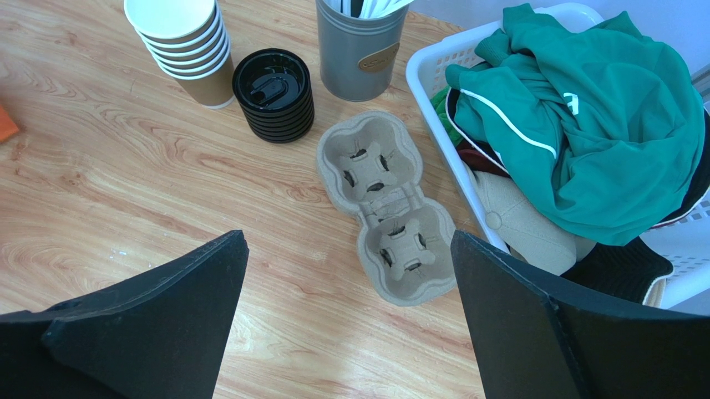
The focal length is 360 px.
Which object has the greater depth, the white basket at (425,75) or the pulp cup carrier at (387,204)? white basket
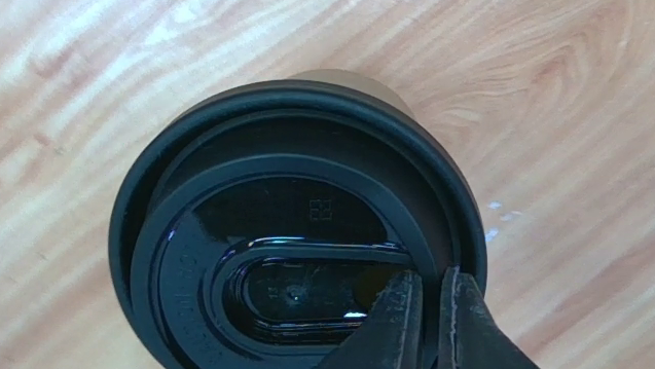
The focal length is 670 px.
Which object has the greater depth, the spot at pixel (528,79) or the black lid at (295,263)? spot at pixel (528,79)
